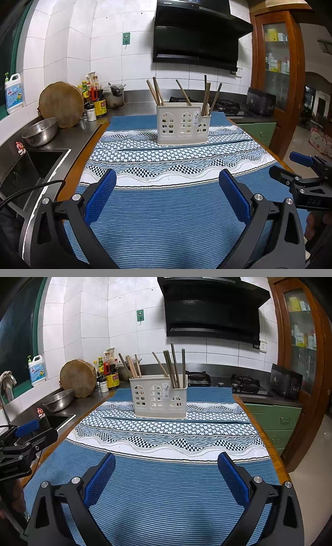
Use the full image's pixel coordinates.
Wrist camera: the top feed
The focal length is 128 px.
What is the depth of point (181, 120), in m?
0.42
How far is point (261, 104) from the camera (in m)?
0.95
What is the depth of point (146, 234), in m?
0.18
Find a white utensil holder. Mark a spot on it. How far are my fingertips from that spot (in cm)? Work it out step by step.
Where the fingertips would meet: at (167, 167), depth ≈ 13.1 cm
White utensil holder: at (182, 123), depth ≈ 42.8 cm
Forward = object depth - fingertip depth = 42.8 - 13.1 = 29.7 cm
Right of the fingertips ≈ 5.0 cm
Down from the fingertips ≈ -6.8 cm
Straight-line distance = √(forward² + right² + down²) = √(29.7² + 5.0² + (-6.8)²) = 30.9 cm
